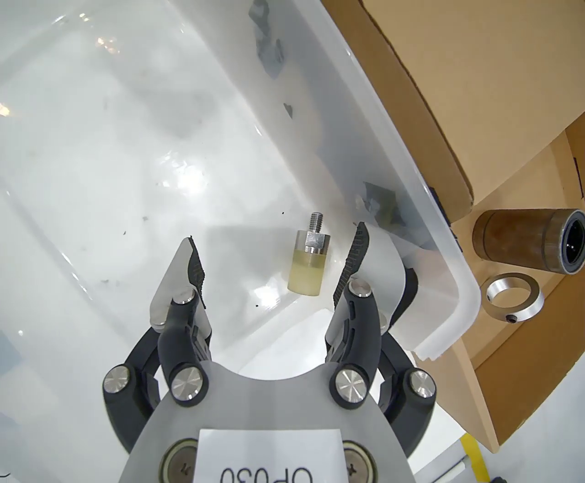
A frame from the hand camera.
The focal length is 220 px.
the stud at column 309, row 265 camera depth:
6 inches
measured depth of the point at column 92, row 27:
5 inches
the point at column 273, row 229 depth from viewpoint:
7 inches
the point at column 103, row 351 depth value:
6 inches
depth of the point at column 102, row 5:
5 inches
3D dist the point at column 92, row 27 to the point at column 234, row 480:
10 inches
